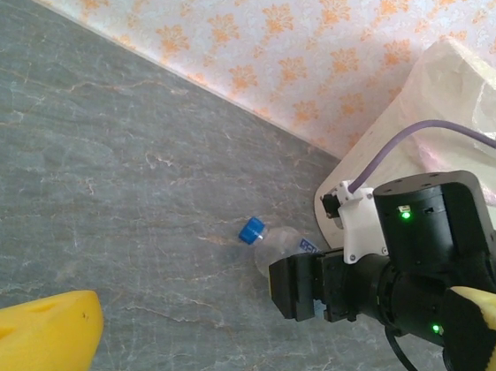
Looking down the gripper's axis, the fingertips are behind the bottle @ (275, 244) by 11.2 in.
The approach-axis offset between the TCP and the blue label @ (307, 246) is 11.7 in.
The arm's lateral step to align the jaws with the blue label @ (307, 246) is 1.9 in to the right.
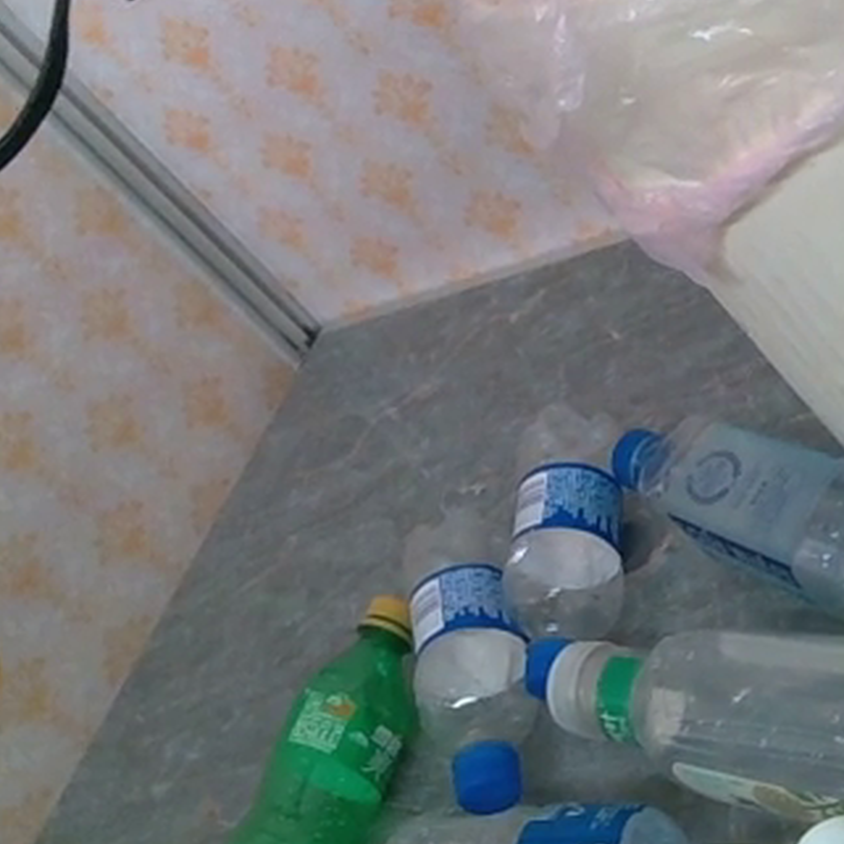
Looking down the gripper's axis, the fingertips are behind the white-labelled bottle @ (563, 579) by 12.4 in.
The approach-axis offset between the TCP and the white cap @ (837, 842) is 6.0 in.
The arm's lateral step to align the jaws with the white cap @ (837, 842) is 4.2 in to the right.
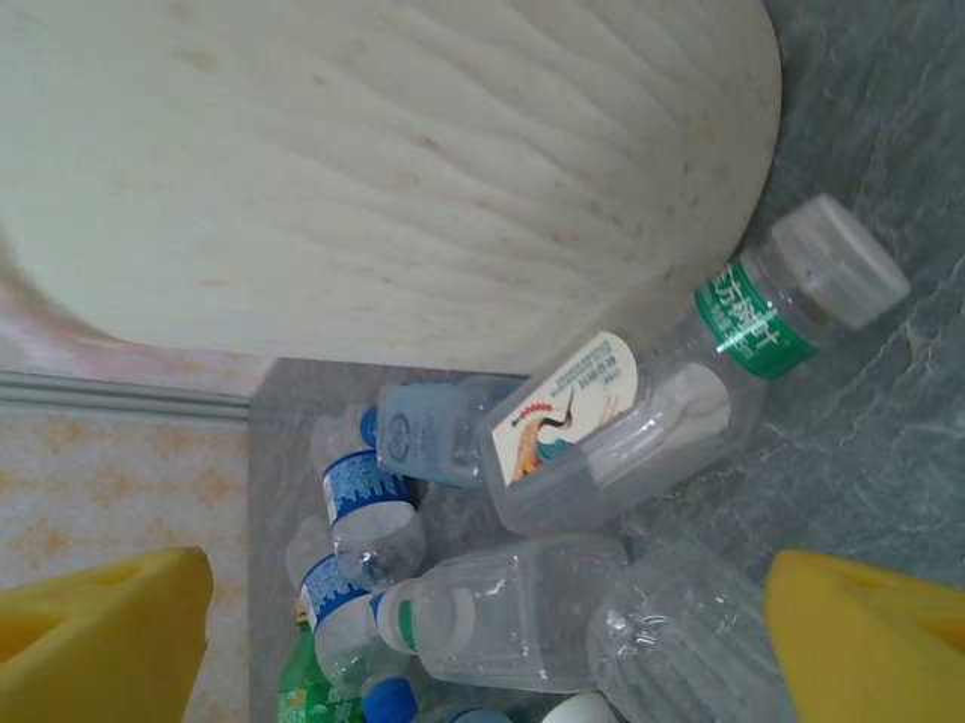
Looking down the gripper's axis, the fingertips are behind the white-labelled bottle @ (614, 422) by 4.1 in.
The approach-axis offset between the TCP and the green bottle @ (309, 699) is 7.5 in.
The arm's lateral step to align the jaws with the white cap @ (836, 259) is 3.8 in to the right.
